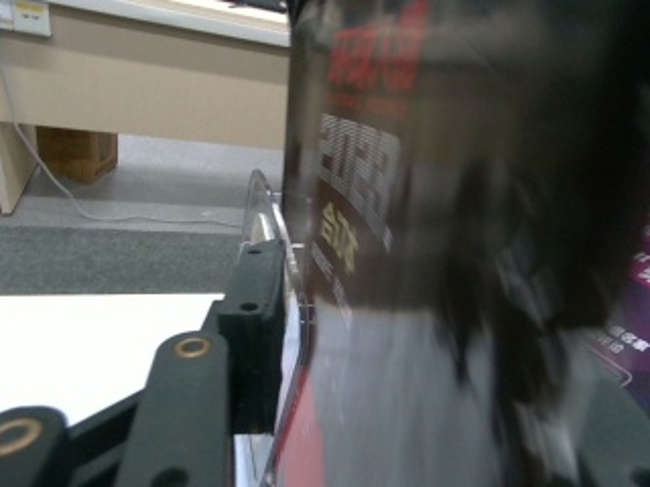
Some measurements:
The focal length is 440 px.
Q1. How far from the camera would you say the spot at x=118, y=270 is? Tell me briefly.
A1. The spot at x=118, y=270 sits 132 cm from the camera.

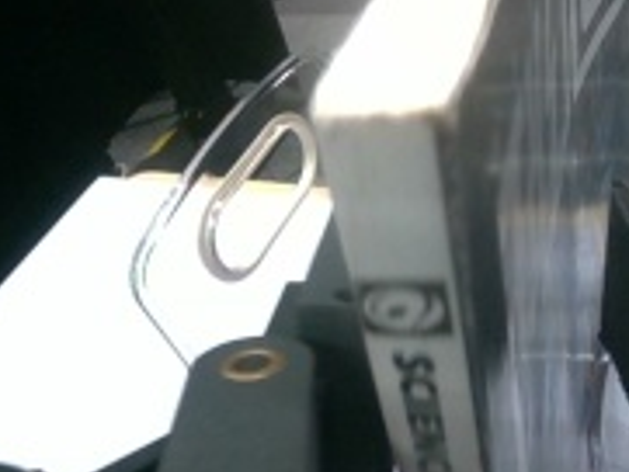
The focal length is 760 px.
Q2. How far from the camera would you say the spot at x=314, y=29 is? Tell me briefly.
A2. The spot at x=314, y=29 sits 201 cm from the camera.

